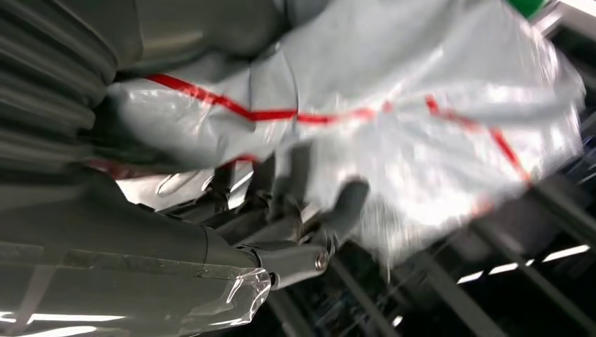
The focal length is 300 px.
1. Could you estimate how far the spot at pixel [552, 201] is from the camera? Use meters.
2.49 m.
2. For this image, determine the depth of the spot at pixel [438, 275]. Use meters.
2.40 m.
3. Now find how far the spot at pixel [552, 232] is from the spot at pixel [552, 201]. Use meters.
0.25 m.
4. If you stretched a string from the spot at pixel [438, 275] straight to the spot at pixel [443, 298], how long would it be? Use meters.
0.17 m.
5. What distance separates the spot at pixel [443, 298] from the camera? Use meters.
2.31 m.
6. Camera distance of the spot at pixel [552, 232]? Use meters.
2.46 m.
